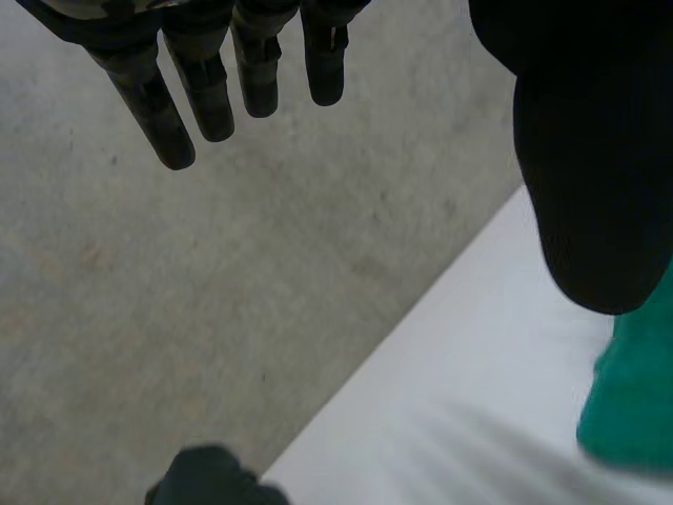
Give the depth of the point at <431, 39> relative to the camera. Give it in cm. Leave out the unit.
73.4
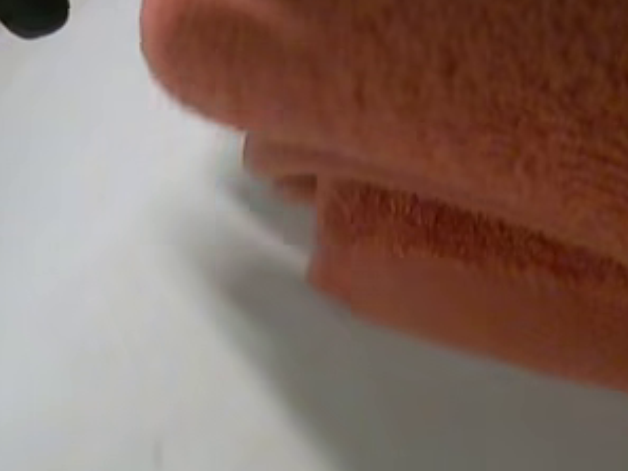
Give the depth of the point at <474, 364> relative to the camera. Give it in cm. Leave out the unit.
16.3
